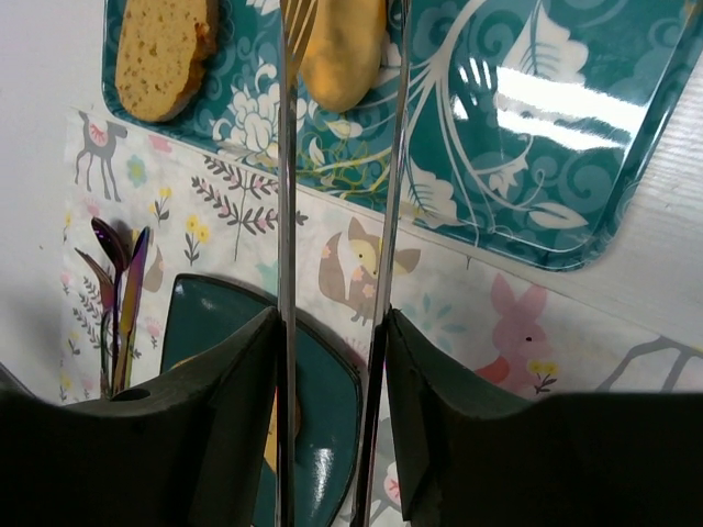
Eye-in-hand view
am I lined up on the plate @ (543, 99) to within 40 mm no
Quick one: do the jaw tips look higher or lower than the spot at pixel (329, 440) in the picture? higher
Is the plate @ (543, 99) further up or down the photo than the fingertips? up
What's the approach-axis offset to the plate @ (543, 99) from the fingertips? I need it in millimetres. 109 mm
